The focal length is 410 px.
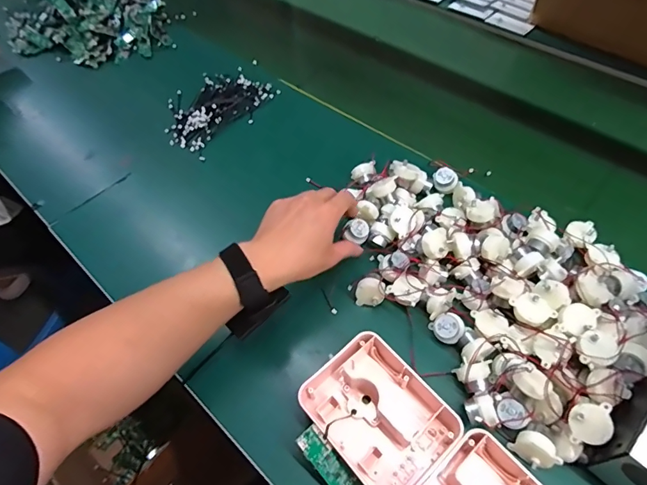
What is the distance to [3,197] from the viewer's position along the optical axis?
845mm

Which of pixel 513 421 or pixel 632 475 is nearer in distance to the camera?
pixel 632 475

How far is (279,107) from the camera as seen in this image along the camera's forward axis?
68.7 centimetres

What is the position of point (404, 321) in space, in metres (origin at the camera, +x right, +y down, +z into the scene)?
(0.092, 0.089, 0.467)

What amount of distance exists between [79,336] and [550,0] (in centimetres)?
91.6

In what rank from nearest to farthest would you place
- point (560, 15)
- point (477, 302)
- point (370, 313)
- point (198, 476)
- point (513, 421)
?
point (513, 421) < point (477, 302) < point (370, 313) < point (560, 15) < point (198, 476)

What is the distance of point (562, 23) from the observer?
0.761 metres

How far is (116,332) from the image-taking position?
35.5 cm

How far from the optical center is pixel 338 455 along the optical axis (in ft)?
1.223

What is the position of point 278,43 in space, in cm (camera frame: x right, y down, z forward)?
(-14.3, -63.7, 130.6)

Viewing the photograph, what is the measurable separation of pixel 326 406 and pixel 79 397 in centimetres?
21.3

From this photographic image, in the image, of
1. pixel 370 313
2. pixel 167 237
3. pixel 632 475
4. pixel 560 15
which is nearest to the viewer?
pixel 632 475

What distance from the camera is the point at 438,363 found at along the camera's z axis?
1.435ft

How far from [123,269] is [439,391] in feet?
1.563

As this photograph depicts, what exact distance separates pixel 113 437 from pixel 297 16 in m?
1.263

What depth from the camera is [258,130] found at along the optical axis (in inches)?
26.43

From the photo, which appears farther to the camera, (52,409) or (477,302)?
(477,302)

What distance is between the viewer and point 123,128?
0.657m

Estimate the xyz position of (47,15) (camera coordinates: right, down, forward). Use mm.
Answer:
(-549, -453, 822)

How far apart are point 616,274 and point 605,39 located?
0.538 metres

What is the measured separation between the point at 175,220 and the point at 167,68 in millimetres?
322

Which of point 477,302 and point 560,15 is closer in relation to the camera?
point 477,302

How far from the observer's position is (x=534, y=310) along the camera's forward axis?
40.8 centimetres
